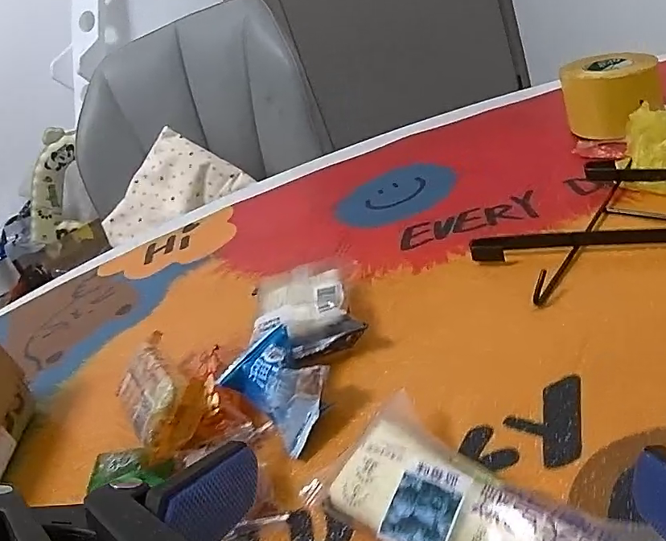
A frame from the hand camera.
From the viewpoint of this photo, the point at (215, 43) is 1031 mm away.
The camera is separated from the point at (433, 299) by 334 mm.
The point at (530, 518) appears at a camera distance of 167 mm.
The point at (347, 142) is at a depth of 2045 mm.
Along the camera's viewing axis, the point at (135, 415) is 302 mm out.
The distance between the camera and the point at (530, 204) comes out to 379 mm.
